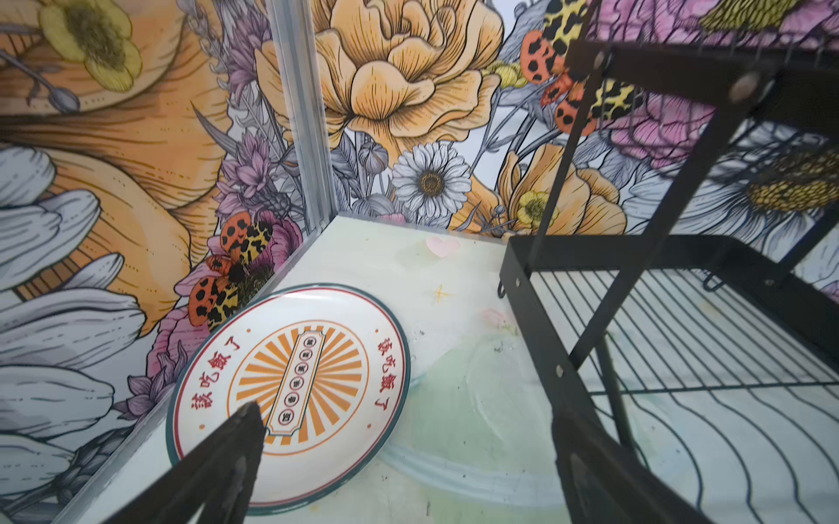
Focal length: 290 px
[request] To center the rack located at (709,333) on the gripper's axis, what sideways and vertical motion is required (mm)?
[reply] The sideways and vertical offset from the gripper's axis to the rack located at (709,333) is 333 millimetres to the right and 132 millimetres down.
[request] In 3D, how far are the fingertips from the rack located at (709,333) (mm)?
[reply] Roughly 404 millimetres.
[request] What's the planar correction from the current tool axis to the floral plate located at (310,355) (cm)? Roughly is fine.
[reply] Move the gripper 10 centimetres to the left and 13 centimetres down.
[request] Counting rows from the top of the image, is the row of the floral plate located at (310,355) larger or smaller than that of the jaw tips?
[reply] The row number is smaller for the floral plate located at (310,355).
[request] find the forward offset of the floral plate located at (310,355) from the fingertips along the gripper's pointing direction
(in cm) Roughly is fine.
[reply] 16 centimetres ahead.
